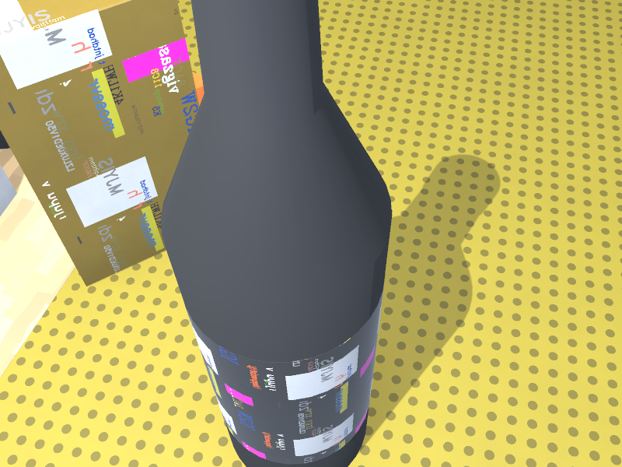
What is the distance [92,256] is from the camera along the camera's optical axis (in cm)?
41.0

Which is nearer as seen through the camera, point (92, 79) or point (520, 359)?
point (92, 79)

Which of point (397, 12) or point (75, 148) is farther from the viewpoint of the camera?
point (397, 12)

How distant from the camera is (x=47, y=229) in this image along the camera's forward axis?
455 mm

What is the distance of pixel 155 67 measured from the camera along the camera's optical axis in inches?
13.19

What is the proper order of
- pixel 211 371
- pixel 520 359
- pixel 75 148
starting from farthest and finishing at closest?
pixel 520 359
pixel 75 148
pixel 211 371

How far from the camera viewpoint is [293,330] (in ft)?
0.702

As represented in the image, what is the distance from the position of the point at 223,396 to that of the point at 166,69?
16.3 centimetres

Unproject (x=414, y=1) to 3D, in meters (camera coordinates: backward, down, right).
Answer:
(-0.592, -0.201, 0.090)

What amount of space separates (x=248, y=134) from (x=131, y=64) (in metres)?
0.176

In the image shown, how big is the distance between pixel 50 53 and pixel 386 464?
26.0 cm

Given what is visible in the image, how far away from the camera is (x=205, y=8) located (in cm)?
15.0

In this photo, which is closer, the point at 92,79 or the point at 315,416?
the point at 315,416

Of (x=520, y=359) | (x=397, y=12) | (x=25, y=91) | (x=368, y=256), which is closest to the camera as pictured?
(x=368, y=256)

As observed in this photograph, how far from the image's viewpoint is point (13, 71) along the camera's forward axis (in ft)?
0.978

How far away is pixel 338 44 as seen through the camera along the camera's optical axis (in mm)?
560

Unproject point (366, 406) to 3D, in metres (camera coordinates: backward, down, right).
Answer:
(-0.322, 0.082, 0.026)

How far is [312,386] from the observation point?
25.2cm

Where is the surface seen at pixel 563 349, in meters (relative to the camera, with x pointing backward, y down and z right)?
(-0.395, 0.067, 0.146)

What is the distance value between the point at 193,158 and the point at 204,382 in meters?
0.226

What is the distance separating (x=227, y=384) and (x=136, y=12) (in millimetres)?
171

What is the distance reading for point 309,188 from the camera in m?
0.185

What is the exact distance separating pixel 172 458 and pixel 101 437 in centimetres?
4.2
